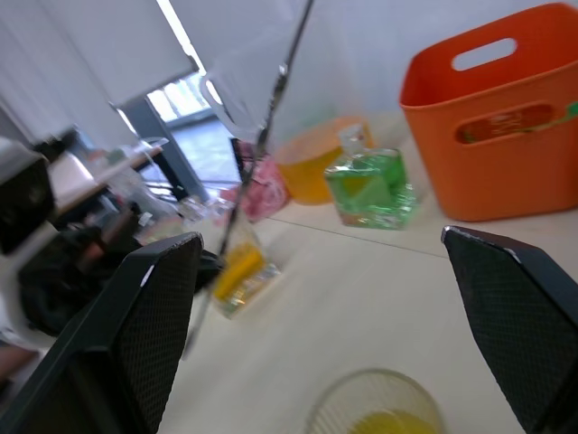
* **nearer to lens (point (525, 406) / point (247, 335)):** point (525, 406)
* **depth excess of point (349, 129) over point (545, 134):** 13.1 cm
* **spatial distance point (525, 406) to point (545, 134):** 31.4 cm
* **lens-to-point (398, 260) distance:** 38.6 cm
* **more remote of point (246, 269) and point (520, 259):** point (246, 269)
